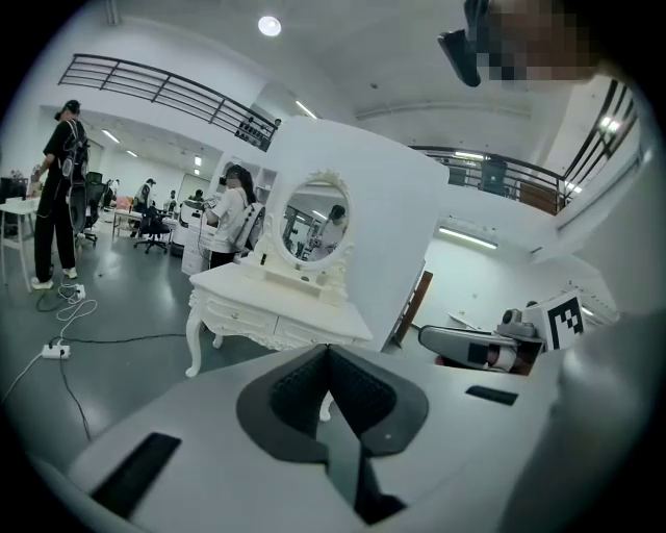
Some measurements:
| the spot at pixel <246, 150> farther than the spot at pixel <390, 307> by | 69.8 inches |
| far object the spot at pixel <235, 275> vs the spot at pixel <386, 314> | the spot at pixel <386, 314> |
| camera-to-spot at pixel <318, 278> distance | 40.9 inches |
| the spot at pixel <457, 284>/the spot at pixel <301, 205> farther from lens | the spot at pixel <457, 284> |
